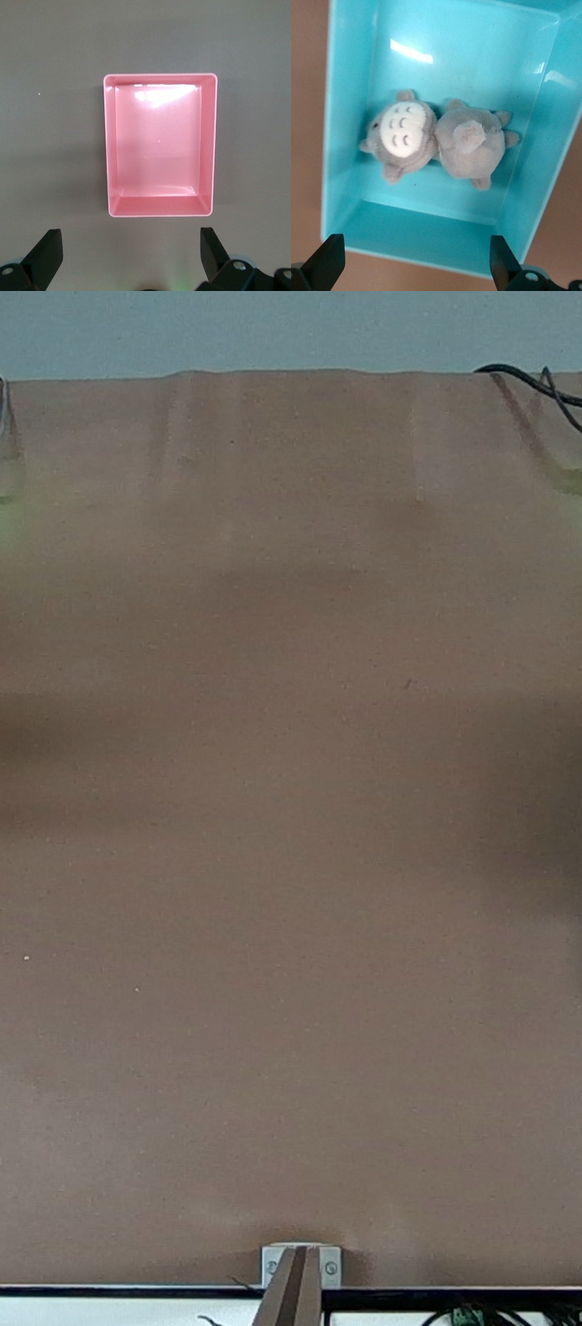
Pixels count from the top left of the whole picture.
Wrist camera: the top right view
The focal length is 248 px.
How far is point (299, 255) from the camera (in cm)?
43.7
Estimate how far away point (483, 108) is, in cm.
33.2
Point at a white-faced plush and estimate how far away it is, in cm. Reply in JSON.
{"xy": [403, 137], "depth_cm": 27.5}
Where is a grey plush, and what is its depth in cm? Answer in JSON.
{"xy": [472, 146], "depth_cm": 25.1}
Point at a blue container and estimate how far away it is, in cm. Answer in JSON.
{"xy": [344, 115], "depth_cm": 28.3}
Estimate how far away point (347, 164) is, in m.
0.317
